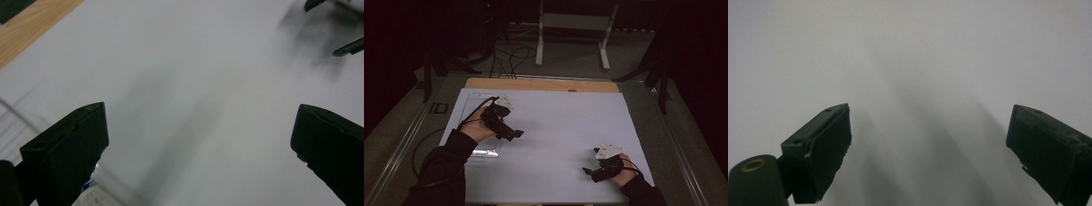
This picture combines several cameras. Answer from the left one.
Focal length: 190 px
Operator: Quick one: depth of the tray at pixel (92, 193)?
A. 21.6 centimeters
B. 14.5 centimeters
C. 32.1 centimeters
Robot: A. 21.6 centimeters
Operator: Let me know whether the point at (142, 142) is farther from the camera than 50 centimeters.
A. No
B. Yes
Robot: A. No
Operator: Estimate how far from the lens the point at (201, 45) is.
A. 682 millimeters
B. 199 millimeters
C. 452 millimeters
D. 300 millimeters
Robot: D. 300 millimeters
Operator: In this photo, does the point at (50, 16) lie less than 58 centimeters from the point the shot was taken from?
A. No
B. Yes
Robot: B. Yes
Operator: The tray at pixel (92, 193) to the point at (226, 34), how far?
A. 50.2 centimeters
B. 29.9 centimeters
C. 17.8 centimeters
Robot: B. 29.9 centimeters
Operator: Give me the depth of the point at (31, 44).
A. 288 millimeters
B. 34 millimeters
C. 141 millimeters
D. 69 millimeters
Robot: A. 288 millimeters
